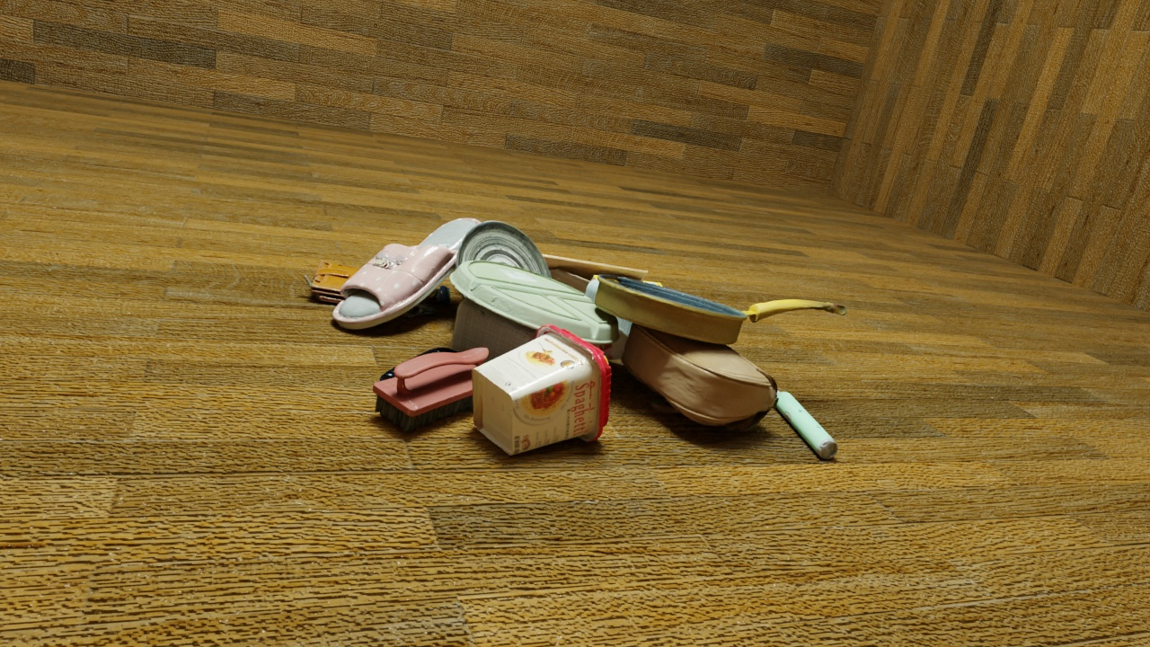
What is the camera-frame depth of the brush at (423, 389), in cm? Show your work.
Edge pixels: (374, 392), (488, 351)
Real size parallel to the image plane ≈ 13.4 cm
Apparent size = √((488 - 374)² + (392 - 351)²) = 121 px
Focal length ≈ 820 px
Distance = focal length · real size / apparent size = 820 · 13.4 / 121 = 90.8 cm
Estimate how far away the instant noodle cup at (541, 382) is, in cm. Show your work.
Edge pixels: (472, 390), (609, 390)
Real size parallel to the image plane ≈ 14.9 cm
Apparent size = 609 - 472 = 137 px
Distance = focal length · real size / apparent size = 820 · 14.9 / 137 = 89.2 cm
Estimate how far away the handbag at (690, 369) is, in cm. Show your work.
Edge pixels: (621, 358), (776, 395)
Real size parallel to the image plane ≈ 20.3 cm
Apparent size = √((776 - 621)² + (395 - 358)²) = 159 px
Distance = focal length · real size / apparent size = 820 · 20.3 / 159 = 104.7 cm
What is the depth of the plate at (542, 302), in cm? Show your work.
Edge pixels: (450, 275), (614, 326)
Real size parallel to the image plane ≈ 22.0 cm
Apparent size = √((614 - 450)² + (326 - 275)²) = 172 px
Distance = focal length · real size / apparent size = 820 · 22.0 / 172 = 104.9 cm
